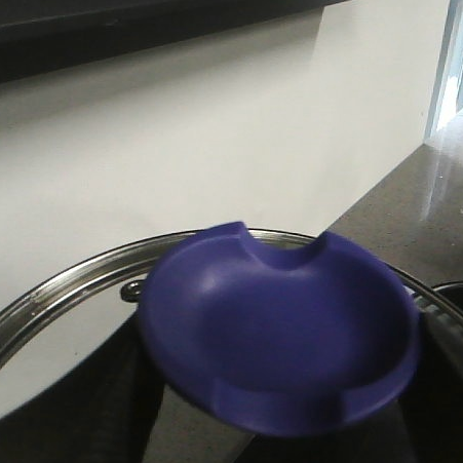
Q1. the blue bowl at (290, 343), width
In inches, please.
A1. 2

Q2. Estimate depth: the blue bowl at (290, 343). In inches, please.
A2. 4

